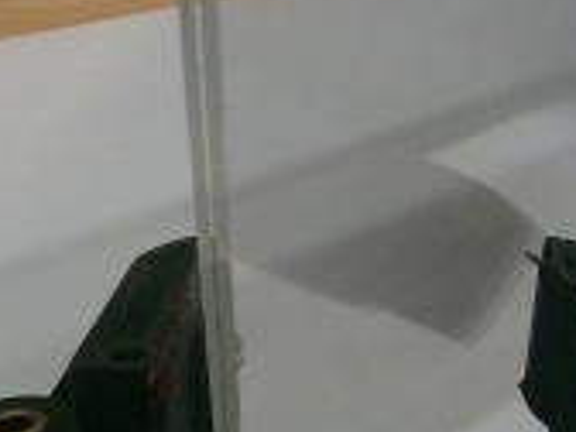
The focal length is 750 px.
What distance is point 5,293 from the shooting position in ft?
0.724

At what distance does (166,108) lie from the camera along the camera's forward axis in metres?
0.305

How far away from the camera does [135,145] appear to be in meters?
0.283

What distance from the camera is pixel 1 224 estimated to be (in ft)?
0.796

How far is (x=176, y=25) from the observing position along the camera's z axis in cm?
35.6

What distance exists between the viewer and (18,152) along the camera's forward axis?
0.272 meters

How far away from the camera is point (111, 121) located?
0.292m

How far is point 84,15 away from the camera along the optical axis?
0.394 metres
